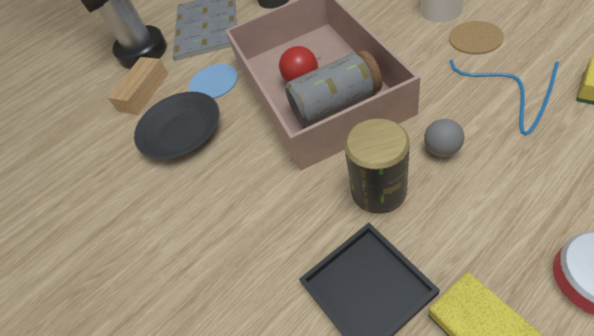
[request] Any idea how far the can at pixel [377, 164] is from the ball at pixel [444, 137]? Give it in centimeters. Tell me briefly.
[reply] I'd say 13.6 centimeters.
[request] Any idea how far the plate at pixel [176, 124] is from point [368, 326]? Give it in centimeters. Tell me briefly.
[reply] I'd say 45.9 centimeters.
[request] Any idea how far the coaster at pixel [214, 80] is from point [190, 19]? Give it in centimeters. Tell me briefly.
[reply] I'd say 22.6 centimeters.
